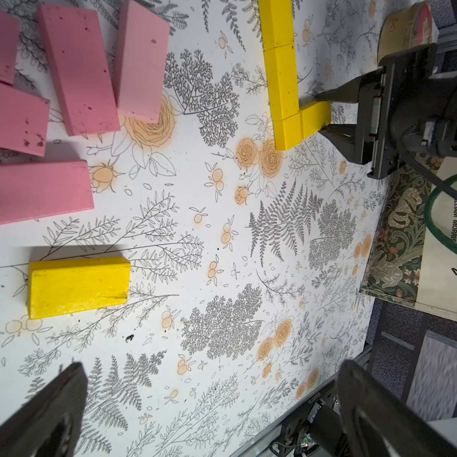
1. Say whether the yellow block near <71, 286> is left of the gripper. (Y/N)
Y
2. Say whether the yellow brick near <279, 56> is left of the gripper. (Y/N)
N
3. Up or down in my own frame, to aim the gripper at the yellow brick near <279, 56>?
up
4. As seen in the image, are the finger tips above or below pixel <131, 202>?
below
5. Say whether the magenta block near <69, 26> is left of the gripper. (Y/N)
Y
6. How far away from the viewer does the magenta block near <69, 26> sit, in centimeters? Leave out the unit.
13.6
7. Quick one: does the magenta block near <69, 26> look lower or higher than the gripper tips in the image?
higher
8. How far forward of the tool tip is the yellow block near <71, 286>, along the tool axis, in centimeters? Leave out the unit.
6.8
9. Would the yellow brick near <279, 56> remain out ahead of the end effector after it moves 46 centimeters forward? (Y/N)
N
